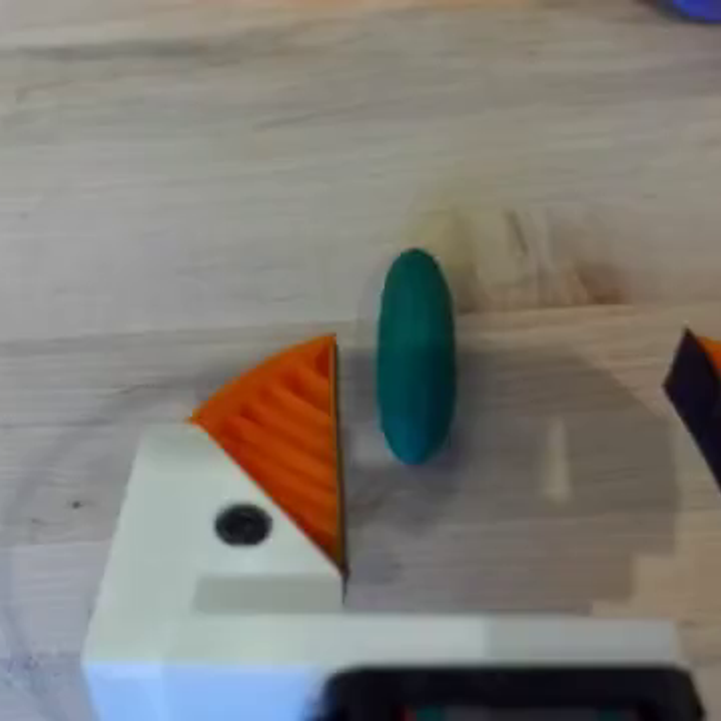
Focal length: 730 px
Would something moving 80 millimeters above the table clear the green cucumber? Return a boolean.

true

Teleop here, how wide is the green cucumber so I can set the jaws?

about 31 millimeters

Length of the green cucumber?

about 89 millimeters

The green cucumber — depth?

about 292 millimeters

